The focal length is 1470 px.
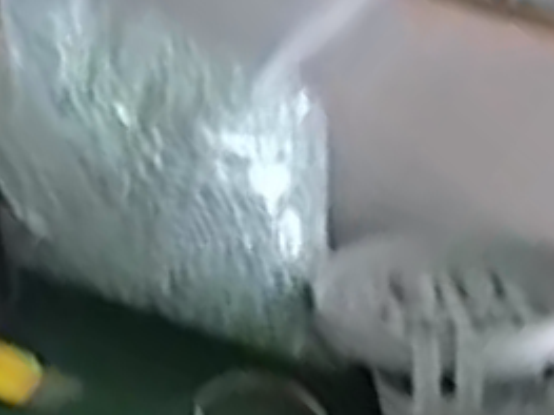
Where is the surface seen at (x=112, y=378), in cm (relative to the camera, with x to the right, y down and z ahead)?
(-6.3, 6.5, 55.9)

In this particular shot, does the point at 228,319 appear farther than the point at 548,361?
Yes

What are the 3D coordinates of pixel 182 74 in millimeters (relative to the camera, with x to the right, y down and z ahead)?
(-37, -51, 572)

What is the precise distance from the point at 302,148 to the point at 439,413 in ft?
0.405

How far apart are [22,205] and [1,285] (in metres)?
0.032

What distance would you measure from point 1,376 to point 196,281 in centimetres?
8.2

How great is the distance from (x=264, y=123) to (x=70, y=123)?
74mm

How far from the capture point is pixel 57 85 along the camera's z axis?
0.562 meters

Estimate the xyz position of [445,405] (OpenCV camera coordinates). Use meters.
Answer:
(0.057, 0.067, 0.500)

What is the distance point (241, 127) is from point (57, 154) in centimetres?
7.2

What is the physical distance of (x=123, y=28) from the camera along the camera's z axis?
1.954ft

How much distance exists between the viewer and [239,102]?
56.1 centimetres

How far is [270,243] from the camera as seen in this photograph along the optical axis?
1.828 ft

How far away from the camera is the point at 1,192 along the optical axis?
57.5 centimetres

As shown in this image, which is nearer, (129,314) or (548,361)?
(548,361)

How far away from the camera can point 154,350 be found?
572 millimetres

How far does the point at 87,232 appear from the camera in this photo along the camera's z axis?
0.562m

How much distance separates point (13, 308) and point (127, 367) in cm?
5.0

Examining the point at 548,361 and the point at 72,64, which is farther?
the point at 72,64

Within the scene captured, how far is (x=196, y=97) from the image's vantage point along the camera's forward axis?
55.9 centimetres

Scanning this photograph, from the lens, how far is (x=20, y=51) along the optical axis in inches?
22.45
